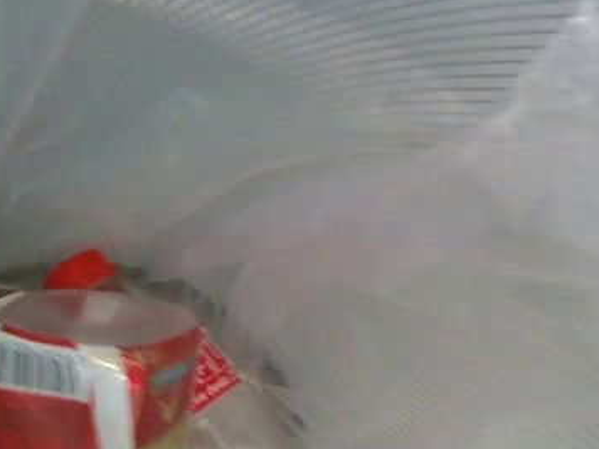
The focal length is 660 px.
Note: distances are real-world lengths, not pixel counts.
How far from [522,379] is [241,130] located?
0.118 m

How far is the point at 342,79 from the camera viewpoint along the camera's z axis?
188 mm

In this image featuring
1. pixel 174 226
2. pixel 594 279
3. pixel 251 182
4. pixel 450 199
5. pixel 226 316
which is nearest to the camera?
pixel 594 279

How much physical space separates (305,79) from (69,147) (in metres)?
0.091

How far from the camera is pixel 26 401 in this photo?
21.0 centimetres

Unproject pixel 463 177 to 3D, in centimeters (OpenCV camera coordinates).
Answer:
(4.1, -1.2, 16.2)

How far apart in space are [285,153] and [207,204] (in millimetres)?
51

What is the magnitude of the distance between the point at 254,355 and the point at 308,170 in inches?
6.02

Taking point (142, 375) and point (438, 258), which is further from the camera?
point (142, 375)

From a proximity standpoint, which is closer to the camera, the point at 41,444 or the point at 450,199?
the point at 450,199

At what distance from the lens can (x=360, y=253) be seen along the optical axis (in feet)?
0.690

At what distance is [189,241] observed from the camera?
283 millimetres

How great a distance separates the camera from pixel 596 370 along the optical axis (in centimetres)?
14.0

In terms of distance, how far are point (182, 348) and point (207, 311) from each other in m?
0.097

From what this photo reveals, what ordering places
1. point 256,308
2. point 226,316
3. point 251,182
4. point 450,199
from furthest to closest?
point 226,316
point 256,308
point 251,182
point 450,199

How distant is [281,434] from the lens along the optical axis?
313 millimetres

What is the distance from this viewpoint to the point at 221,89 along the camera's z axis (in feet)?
0.695

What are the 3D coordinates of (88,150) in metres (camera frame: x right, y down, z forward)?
(-0.072, -0.025, 0.241)

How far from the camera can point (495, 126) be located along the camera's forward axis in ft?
0.502

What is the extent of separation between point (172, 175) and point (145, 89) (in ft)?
0.131

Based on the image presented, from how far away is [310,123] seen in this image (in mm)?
204

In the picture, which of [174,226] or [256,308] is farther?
[256,308]

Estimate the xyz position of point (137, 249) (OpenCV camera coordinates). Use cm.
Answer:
(-7.1, 1.2, 30.6)
